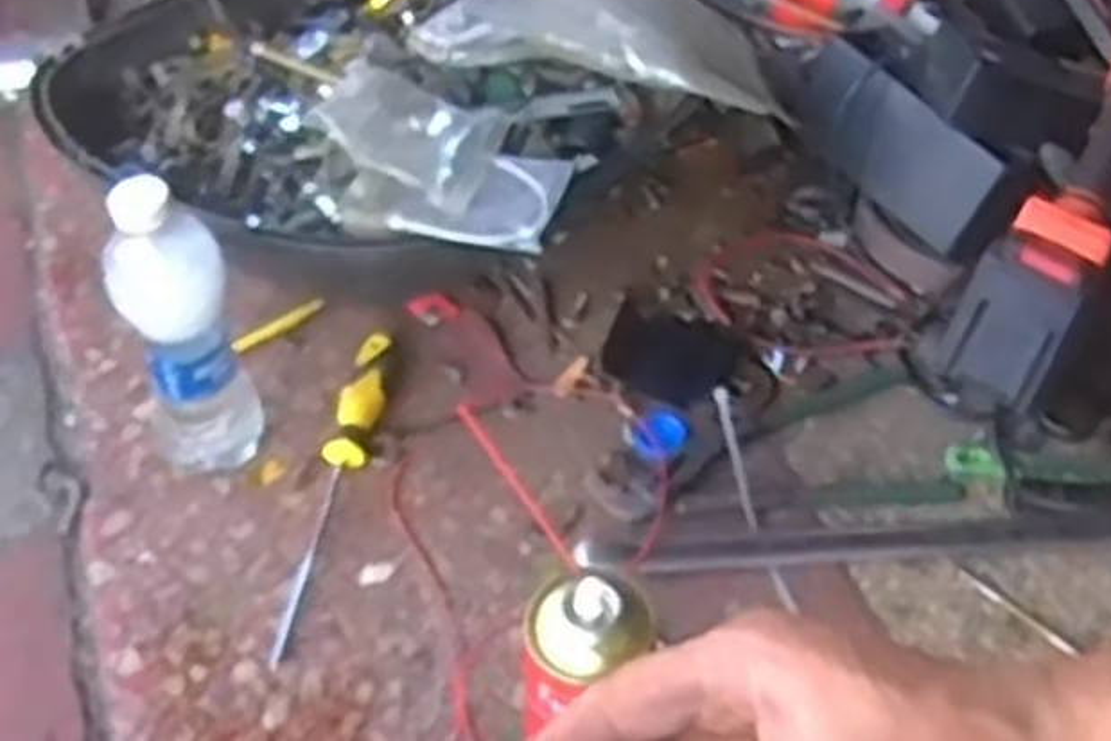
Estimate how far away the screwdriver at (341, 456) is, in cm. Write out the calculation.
Edge pixels: (385, 331), (278, 666)
Real size across the line of sight ≈ 22.1 cm
Size in pixels = √((385 - 278)² + (666 - 331)²) = 352 px
Focal length ≈ 1400 px
Distance = focal length · real size / size in pixels = 1400 · 22.1 / 352 = 87.9 cm
